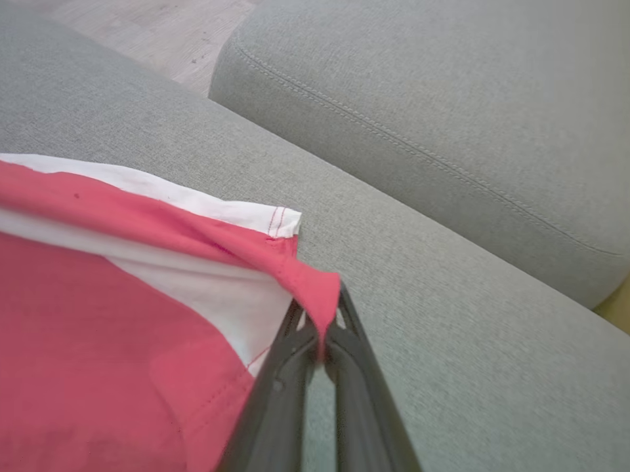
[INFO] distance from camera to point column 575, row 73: 0.469 m
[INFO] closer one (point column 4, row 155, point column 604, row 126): Point column 4, row 155
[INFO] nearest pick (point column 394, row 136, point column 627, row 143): Point column 394, row 136
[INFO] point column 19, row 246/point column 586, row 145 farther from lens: Point column 586, row 145
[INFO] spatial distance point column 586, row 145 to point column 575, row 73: 0.151 m
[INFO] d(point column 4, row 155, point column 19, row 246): 0.078 m
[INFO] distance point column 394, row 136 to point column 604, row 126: 0.308 m
